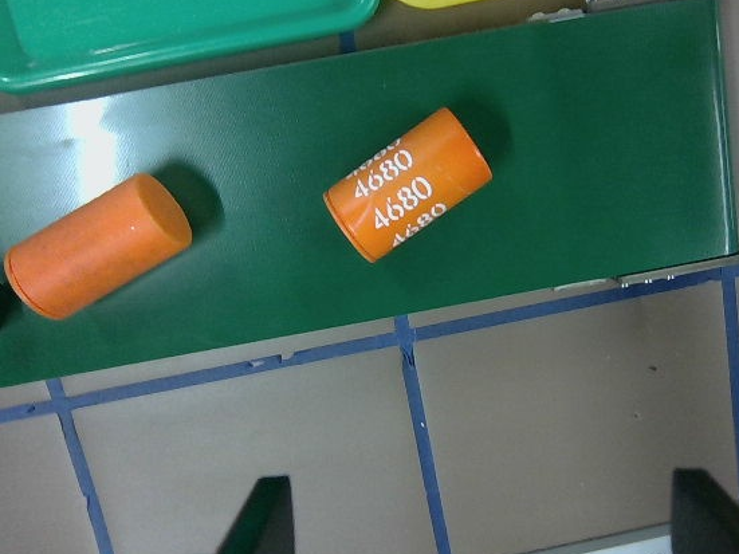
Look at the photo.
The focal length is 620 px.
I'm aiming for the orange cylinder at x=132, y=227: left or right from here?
left

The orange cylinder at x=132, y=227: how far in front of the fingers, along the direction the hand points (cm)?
17.1

